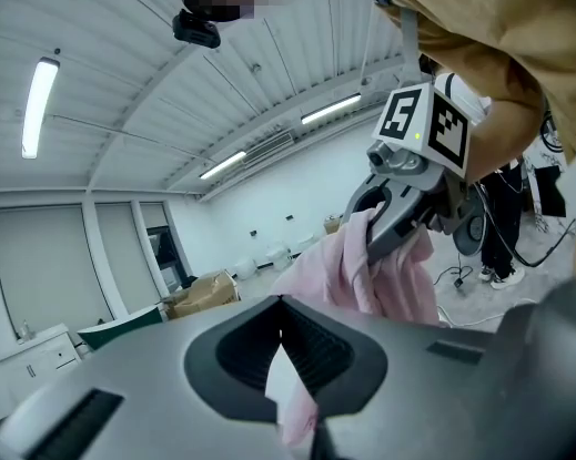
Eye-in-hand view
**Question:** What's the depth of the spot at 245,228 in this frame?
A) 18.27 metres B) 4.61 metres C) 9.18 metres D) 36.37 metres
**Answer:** B

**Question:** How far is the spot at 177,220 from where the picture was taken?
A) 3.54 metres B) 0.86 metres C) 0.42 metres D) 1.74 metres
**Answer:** A

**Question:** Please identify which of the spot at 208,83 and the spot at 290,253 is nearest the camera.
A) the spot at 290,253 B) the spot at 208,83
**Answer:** B

